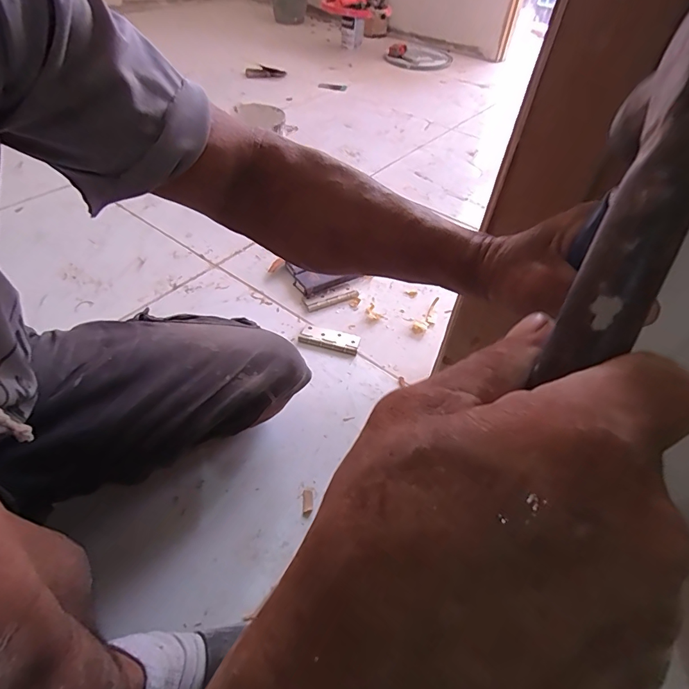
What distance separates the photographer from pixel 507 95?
5.533 feet

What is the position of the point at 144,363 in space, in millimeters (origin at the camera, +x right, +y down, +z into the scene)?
(-212, 20, 445)

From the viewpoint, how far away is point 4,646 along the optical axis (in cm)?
12.2

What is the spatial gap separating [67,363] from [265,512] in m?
0.285

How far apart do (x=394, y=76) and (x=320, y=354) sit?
1761 millimetres

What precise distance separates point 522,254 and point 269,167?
0.188 meters

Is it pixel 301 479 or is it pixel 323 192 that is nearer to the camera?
pixel 323 192

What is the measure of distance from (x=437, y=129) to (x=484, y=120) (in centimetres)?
22.9

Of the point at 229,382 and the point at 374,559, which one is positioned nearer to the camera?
the point at 374,559

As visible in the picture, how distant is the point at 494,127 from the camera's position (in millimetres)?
1513

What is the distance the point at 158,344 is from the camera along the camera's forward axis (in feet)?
1.537

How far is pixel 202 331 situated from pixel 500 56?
2462 millimetres

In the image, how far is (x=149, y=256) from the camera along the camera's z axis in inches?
34.21

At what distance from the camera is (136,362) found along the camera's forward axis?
1.454 feet

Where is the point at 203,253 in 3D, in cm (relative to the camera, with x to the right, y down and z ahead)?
(-29.7, -19.2, 88.5)

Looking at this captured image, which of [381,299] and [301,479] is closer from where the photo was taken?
[301,479]

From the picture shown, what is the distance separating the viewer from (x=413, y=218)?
0.298 m

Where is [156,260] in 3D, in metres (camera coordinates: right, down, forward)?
(-0.387, -0.172, 0.861)

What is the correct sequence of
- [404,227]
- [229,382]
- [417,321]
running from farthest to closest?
[417,321] → [229,382] → [404,227]

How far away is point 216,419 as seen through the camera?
18.90 inches

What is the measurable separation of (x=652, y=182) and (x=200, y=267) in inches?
33.27

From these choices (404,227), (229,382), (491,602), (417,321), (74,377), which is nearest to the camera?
(491,602)

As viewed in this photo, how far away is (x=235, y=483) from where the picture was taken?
0.552m
